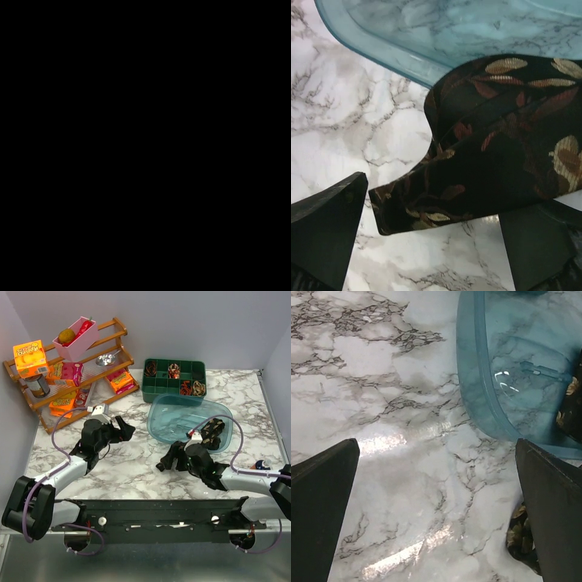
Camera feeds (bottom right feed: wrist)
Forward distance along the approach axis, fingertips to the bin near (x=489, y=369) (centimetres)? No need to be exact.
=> Approx. 10 cm
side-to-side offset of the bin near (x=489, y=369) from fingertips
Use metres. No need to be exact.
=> Right by 0.04 m
